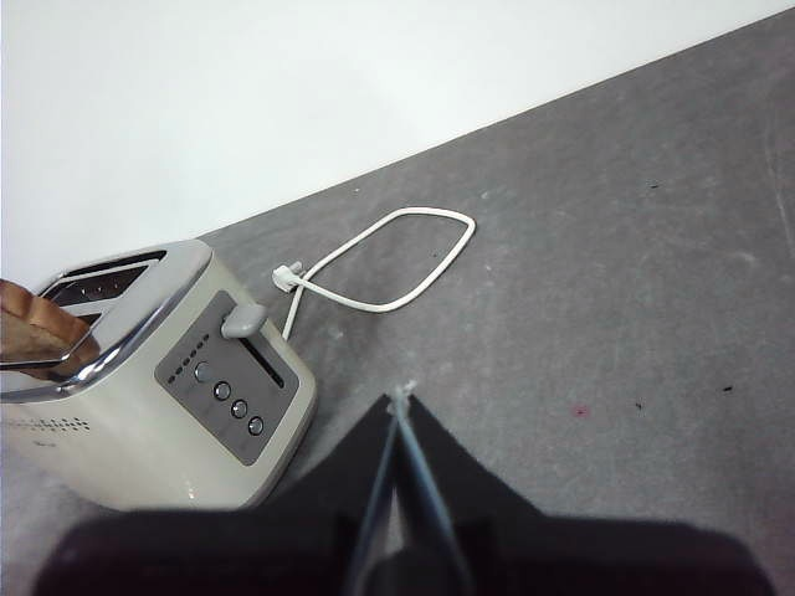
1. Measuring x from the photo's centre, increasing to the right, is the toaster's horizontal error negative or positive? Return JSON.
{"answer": "negative"}
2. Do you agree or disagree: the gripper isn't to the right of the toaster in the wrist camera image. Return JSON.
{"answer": "disagree"}
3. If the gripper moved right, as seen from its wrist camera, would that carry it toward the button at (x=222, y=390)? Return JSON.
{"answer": "no"}
